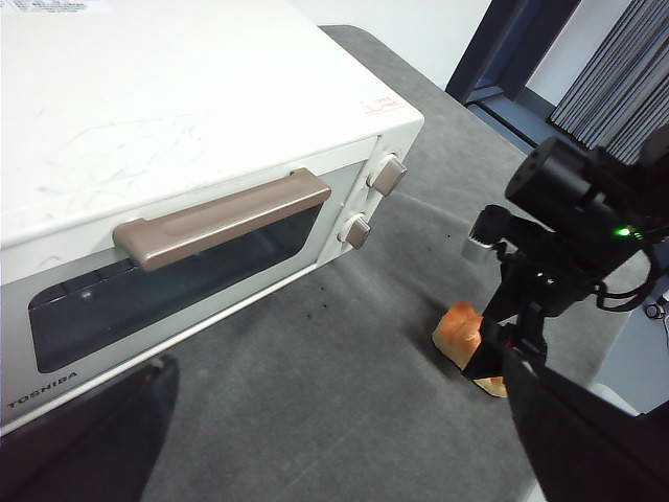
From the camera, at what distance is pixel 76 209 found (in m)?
0.218

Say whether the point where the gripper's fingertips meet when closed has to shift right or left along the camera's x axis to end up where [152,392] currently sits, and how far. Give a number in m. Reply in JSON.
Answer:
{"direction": "left", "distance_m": 0.045}

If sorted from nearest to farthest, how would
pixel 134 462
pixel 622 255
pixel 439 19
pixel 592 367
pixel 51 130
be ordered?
pixel 134 462
pixel 51 130
pixel 622 255
pixel 592 367
pixel 439 19

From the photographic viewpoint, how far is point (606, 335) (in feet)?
2.106

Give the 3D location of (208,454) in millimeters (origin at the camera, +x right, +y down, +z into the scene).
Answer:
(-101, 153, 360)

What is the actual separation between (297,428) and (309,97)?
26.8 centimetres

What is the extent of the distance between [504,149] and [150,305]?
786 millimetres

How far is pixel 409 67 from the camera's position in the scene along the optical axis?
103.0 centimetres

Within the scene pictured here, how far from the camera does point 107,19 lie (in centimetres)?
33.1

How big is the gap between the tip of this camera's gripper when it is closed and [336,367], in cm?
34.0

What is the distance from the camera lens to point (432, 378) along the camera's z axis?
488mm

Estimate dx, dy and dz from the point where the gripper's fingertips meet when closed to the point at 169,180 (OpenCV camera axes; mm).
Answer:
(-92, -67, 128)

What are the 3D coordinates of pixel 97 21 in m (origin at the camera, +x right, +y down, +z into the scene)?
(-0.167, -0.157, 0.324)

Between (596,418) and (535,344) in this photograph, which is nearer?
(596,418)

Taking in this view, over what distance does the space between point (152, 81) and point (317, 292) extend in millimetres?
273

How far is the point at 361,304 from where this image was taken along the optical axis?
0.520 m

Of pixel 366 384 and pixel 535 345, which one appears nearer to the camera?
pixel 535 345

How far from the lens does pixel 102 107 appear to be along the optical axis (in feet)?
0.883

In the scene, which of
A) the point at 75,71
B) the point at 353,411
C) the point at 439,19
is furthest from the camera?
the point at 439,19

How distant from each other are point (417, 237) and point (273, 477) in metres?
0.367

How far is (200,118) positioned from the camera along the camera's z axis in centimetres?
29.4

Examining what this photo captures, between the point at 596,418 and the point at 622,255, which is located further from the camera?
the point at 622,255

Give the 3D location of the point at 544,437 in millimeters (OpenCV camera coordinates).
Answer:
(43, 40, 102)

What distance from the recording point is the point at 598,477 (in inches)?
3.35

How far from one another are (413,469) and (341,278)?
20.9 centimetres

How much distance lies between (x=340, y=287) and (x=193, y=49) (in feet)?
0.918

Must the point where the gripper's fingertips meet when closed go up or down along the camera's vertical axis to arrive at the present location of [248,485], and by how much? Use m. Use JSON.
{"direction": "down", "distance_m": 0.145}
